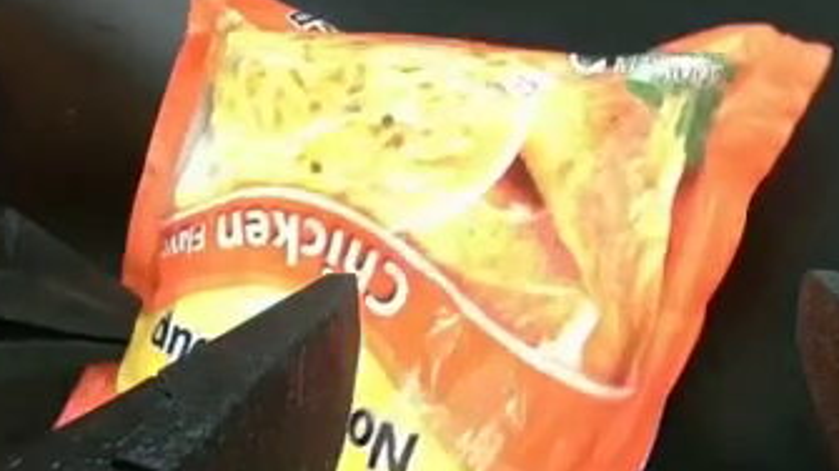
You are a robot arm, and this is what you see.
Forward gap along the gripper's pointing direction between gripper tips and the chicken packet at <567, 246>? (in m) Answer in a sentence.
In the pointing direction, the distance still to close between the jaws and the chicken packet at <567, 246> is 0.038 meters.
